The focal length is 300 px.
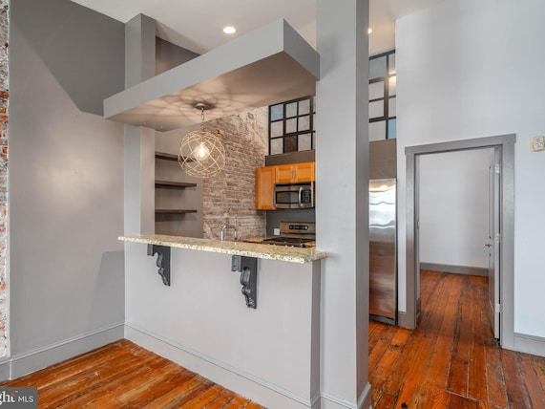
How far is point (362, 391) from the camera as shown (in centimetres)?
188

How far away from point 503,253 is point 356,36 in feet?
8.25

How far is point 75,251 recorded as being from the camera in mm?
2806

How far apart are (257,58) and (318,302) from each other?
4.96 feet

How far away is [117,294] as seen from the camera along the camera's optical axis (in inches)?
122

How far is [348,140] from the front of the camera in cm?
183

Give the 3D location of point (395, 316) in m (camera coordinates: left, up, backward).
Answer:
(-1.46, -1.33, -3.48)

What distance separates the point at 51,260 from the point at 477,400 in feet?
11.7

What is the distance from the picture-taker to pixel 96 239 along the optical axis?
9.68 ft

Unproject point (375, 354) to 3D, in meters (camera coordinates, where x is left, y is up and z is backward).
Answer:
(-0.98, -1.41, -2.79)

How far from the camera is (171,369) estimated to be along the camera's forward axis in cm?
253

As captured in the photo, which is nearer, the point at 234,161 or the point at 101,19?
the point at 101,19

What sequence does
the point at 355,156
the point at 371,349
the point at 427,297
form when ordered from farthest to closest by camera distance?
1. the point at 427,297
2. the point at 371,349
3. the point at 355,156

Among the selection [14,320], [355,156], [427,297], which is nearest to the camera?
[355,156]

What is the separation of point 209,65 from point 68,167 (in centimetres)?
179

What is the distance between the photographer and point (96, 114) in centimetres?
296

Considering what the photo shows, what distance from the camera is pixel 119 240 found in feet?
10.2

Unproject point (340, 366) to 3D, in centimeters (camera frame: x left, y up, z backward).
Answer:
(-42, -100, -183)

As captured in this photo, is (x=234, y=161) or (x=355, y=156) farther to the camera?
(x=234, y=161)

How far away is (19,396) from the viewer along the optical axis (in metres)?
2.22

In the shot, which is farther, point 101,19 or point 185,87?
point 101,19

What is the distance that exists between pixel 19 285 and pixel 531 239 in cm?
450

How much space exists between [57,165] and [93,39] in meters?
1.31
